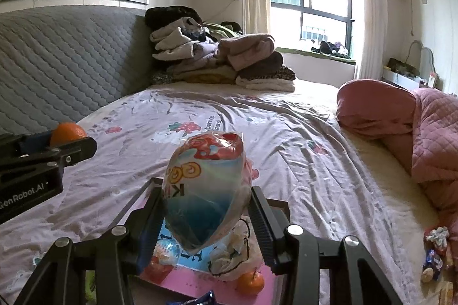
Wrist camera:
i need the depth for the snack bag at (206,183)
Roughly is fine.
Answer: ~0.09 m
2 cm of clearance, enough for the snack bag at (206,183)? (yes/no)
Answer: No
